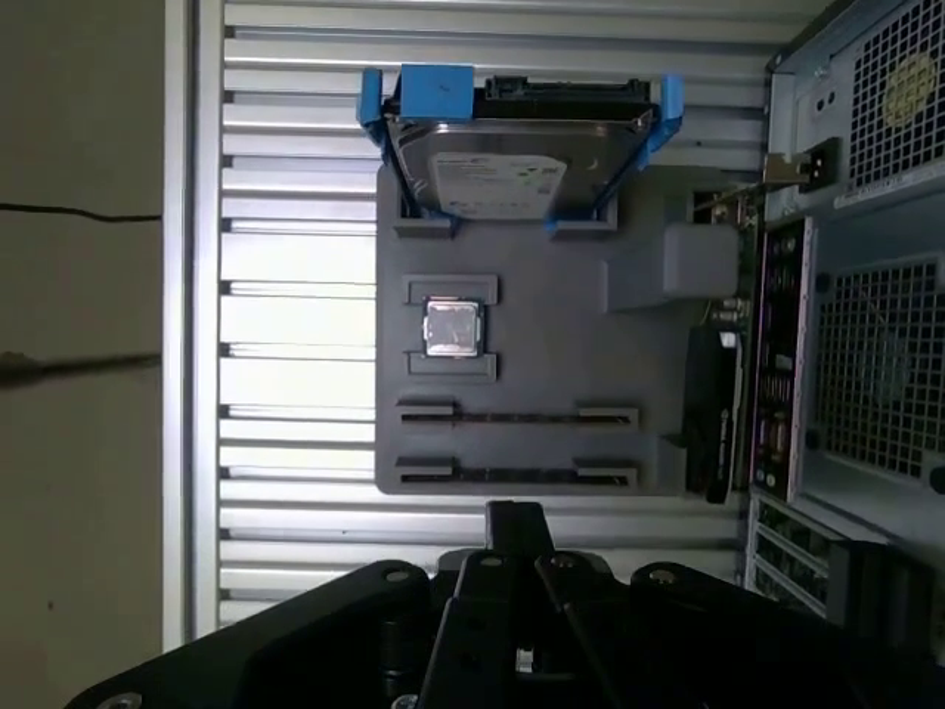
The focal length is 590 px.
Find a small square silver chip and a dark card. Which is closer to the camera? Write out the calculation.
Small square silver chip: at (454, 327), depth ≈ 35.0 cm
Dark card: at (713, 414), depth ≈ 30.0 cm
Comparison: 30.0 < 35.0
Answer: dark card
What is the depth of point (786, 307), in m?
0.33
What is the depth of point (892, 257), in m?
0.25
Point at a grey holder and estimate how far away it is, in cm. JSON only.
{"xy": [563, 297], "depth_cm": 36.1}
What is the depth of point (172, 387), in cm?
36.7
